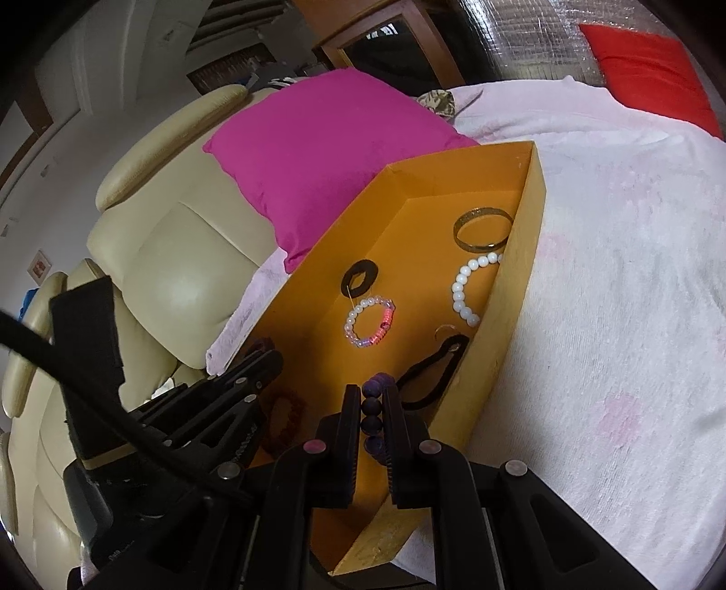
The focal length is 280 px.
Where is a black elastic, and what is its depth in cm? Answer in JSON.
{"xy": [366, 267], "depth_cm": 29.2}
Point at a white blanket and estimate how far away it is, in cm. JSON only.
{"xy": [571, 406], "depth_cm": 12.4}
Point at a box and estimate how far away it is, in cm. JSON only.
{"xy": [399, 224], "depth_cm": 33.2}
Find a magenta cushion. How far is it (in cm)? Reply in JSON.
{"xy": [301, 152], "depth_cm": 35.8}
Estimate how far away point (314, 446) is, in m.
0.078
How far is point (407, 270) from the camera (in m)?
0.267
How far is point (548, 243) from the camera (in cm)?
19.9
